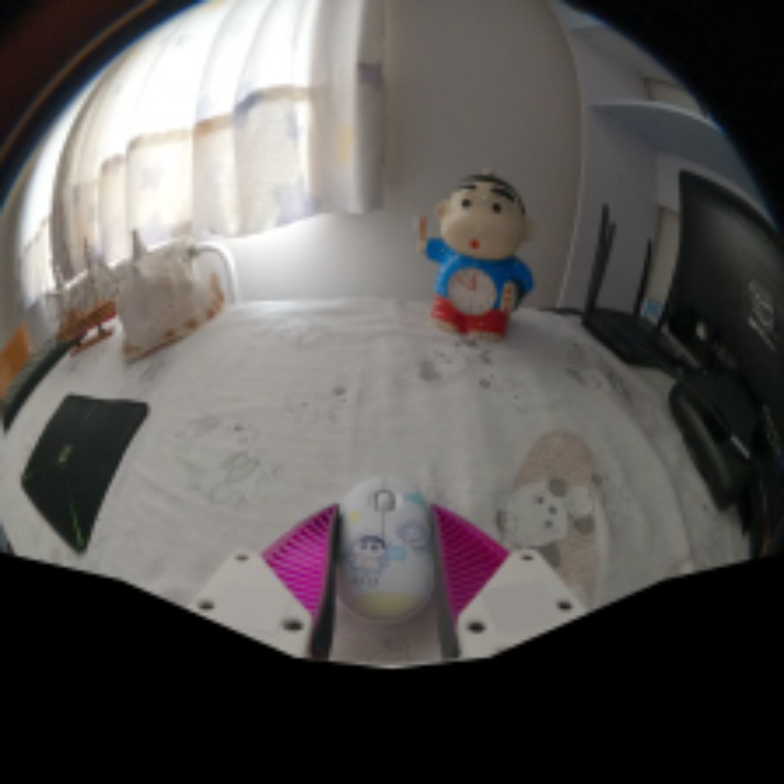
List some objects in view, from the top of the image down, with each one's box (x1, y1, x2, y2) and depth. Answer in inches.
1. cartoon boy figurine clock: [420, 172, 532, 340]; 13.9 in
2. white fabric bag: [116, 231, 224, 360]; 13.2 in

